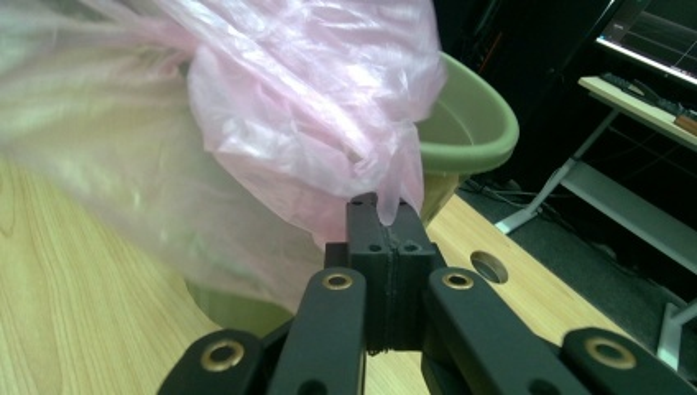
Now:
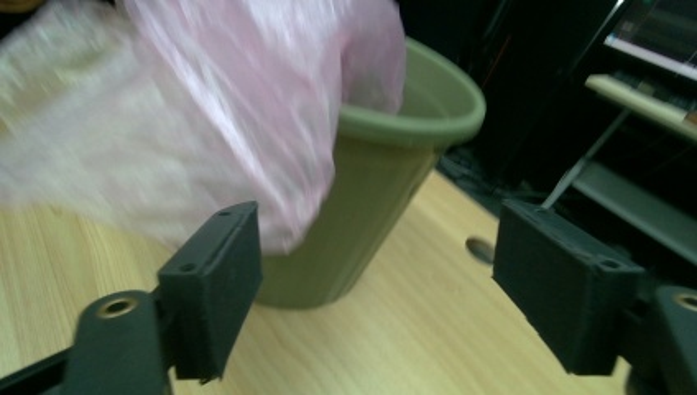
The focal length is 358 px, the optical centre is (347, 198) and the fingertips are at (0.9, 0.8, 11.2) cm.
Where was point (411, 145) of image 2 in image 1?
[443, 178]
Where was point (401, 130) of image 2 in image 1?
[435, 163]
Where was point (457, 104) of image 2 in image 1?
[488, 125]
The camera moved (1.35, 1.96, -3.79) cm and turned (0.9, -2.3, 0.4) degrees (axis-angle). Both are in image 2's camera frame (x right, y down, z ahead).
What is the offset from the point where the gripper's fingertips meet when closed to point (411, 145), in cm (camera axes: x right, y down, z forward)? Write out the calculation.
Match in image 1: (443, 178)
Lens distortion: small
With the camera's turn undone = (443, 178) rotated by (-0.9, 2.3, -0.4) degrees = (458, 183)
Shift in x = 458 - 411 = 47 px
Pixels from centre = 458 - 347 = 111 px
Depth = (focal length * move right - pixels from centre * move ahead) / shift = (358 * 1.35 - 111 * (-3.79)) / 47 = (483.3 - (-420.69)) / 47 = 903.99 / 47 = 19.2 cm
Right of the camera = (x - centre x) * depth / focal length = (411 - 347) * 19.2 / 358 = 3.4 cm
Down from the camera = (y - centre y) * depth / focal length = (145 - 198) * 19.2 / 358 = -2.8 cm
Offset = (right, down, depth) - fingertips = (3.4, -2.8, 19.2) - (0.9, 0.8, 11.2) = (2.5, -3.6, 8.0) cm
Between the fingers? no
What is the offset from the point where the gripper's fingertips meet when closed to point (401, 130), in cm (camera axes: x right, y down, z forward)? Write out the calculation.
Match in image 1: (435, 163)
Lens distortion: small
With the camera's turn undone = (435, 163) rotated by (-0.9, 2.3, -0.4) degrees = (450, 168)
Shift in x = 450 - 401 = 49 px
Pixels from centre = 450 - 347 = 103 px
Depth = (focal length * move right - pixels from centre * move ahead) / shift = (358 * 1.35 - 103 * (-3.79)) / 49 = (483.3 - (-390.37)) / 49 = 873.67 / 49 = 17.8 cm
Right of the camera = (x - centre x) * depth / focal length = (401 - 347) * 17.8 / 358 = 2.7 cm
Down from the camera = (y - centre y) * depth / focal length = (130 - 198) * 17.8 / 358 = -3.4 cm
Offset = (right, down, depth) - fingertips = (2.7, -3.4, 17.8) - (0.9, 0.8, 11.2) = (1.8, -4.2, 6.6) cm
Between the fingers? no
